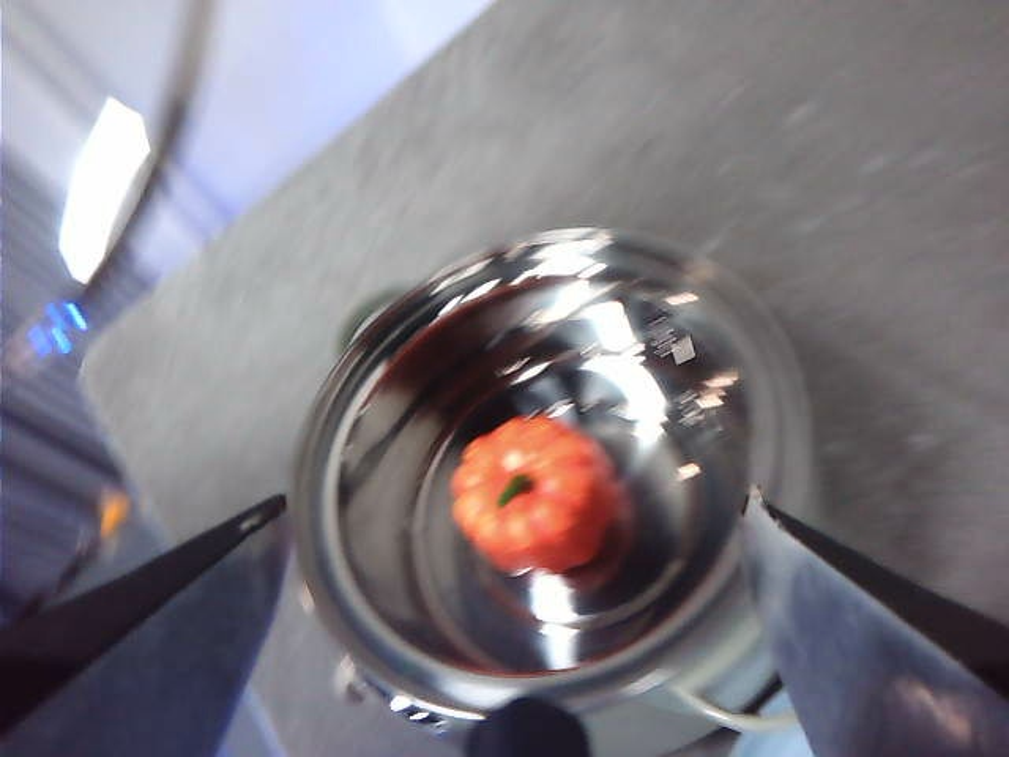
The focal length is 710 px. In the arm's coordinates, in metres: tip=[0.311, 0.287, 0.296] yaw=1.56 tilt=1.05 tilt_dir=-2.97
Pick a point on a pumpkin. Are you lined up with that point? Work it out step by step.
Pumpkin: at (533, 491)
Where the gripper would land if lowered vertically: (639, 702)
Offset right in the picture ≈ -0.043 m
Offset up in the picture ≈ 0.099 m
Picture right, in the arm's axes = (cos(yaw), sin(yaw)) = (cos(1.56), sin(1.56)) = (0.011, 1.000)
Picture up, in the arm's axes = (-sin(yaw), cos(yaw)) = (-1.000, 0.011)
Move = offset right · picture right + offset up · picture up = -0.043 · (0.011, 1.000) + 0.099 · (-1.000, 0.011) = (-0.099, -0.042) m
New position = tip + move = (0.311, 0.287) + (-0.099, -0.042) = (0.212, 0.245) m
Distance to move = √((-0.099)² + (-0.042)²) = 0.108 m
Lined up (within 0.02 m)? 0.108 ≥ 0.02, so no
